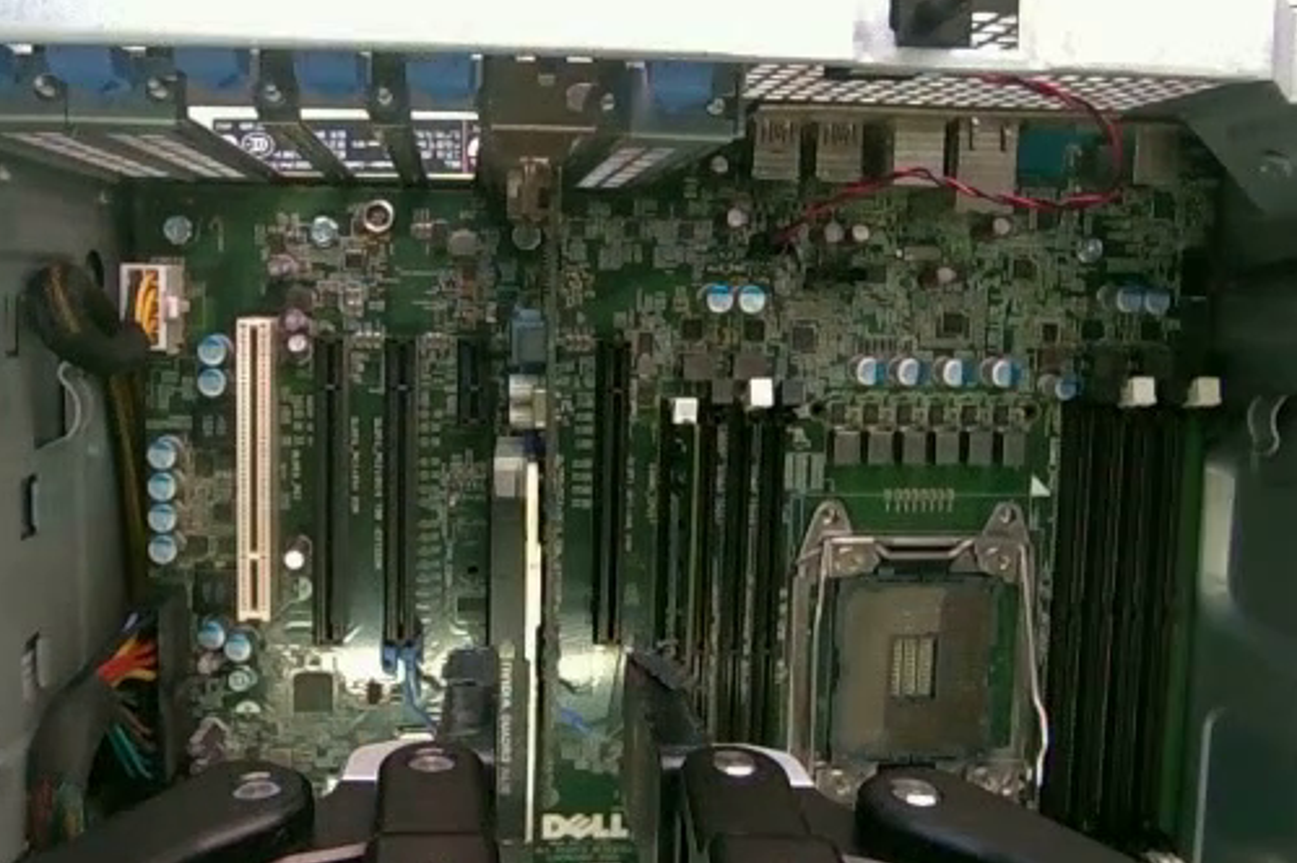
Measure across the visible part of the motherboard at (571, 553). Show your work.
Real size ~ 26.6 cm
Opposite edges: (187, 598), (1062, 496)
Size in the image = sqrt((1062 - 187)**2 + (598 - 496)**2) = 881 px
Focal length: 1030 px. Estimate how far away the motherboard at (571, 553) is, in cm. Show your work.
Depth = focal length * real size / size in the image = 1030 * 26.6 / 881 = 31.1 cm
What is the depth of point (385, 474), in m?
0.300
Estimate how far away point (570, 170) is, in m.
0.251
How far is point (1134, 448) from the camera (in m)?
0.308
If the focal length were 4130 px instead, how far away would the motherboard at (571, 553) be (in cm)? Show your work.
Depth = focal length * real size / size in the image = 4130 * 26.6 / 881 = 124.7 cm
